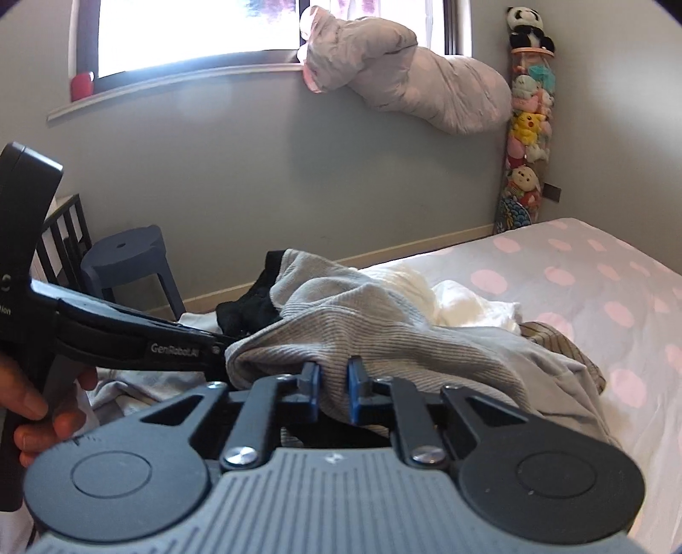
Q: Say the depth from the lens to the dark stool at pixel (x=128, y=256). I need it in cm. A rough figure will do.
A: About 70 centimetres.
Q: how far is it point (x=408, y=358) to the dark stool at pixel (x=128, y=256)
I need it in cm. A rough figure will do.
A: About 80 centimetres.
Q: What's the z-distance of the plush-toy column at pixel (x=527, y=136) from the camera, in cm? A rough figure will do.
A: About 141 centimetres.
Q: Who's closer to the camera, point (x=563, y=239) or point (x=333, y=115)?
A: Point (x=563, y=239).
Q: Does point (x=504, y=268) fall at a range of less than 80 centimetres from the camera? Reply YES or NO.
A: YES.
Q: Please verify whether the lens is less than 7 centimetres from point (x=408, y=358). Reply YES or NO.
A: NO.
